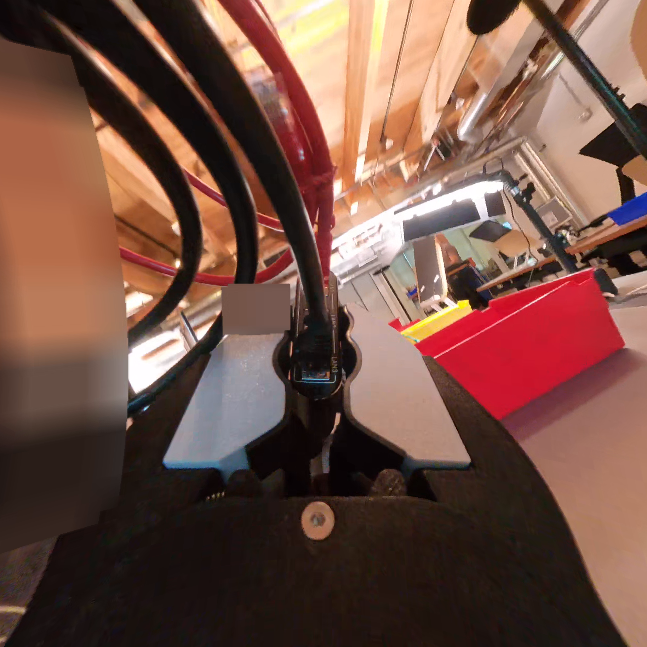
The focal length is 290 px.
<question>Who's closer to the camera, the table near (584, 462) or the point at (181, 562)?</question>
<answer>the point at (181, 562)</answer>
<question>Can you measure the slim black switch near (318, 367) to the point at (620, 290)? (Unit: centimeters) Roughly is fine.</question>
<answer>73 centimeters</answer>
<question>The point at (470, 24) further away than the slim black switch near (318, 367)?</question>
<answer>yes</answer>
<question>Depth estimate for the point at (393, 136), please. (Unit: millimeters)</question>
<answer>4634 millimeters</answer>
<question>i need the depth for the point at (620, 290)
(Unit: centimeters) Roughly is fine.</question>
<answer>56 centimeters</answer>
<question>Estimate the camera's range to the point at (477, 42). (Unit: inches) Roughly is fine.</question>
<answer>131 inches</answer>
